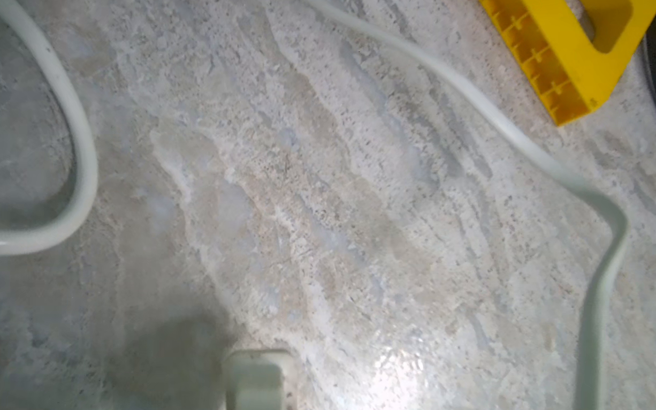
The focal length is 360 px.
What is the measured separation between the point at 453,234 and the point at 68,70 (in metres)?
0.159

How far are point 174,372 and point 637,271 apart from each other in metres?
0.216

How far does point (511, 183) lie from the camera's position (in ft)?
0.590

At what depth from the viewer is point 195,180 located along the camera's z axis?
0.123m

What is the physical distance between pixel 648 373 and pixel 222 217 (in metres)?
0.207

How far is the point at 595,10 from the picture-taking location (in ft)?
0.694

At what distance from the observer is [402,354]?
0.144 metres

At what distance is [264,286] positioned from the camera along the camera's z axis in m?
0.127

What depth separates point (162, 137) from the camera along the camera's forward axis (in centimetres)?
12.0

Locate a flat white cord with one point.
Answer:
(594,333)

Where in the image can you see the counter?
[309,161]

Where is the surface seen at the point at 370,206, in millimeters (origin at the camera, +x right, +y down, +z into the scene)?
(15, 1, 150)

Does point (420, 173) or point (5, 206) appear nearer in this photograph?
point (5, 206)

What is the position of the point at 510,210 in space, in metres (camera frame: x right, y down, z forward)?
(0.078, 0.003, 0.177)

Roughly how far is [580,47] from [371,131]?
10.4 centimetres

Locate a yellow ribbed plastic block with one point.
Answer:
(570, 5)

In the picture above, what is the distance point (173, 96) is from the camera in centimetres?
12.5

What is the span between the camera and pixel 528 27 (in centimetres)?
18.6

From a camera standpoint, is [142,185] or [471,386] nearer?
[142,185]

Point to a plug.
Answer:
[256, 390]

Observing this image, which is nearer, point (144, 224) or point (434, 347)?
point (144, 224)
